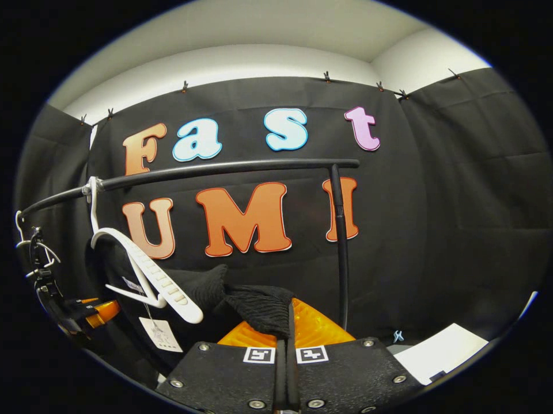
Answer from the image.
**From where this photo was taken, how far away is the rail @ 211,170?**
Approximately 25.2 cm.

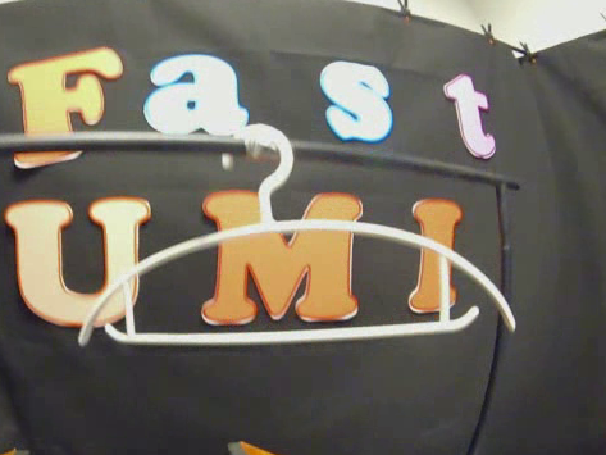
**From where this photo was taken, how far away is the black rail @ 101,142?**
Approximately 29.6 cm.

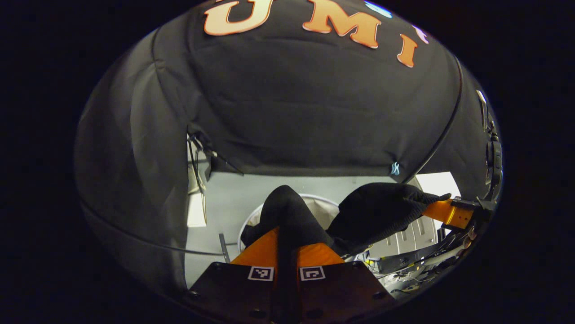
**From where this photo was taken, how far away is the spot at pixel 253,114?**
Approximately 69.2 cm.

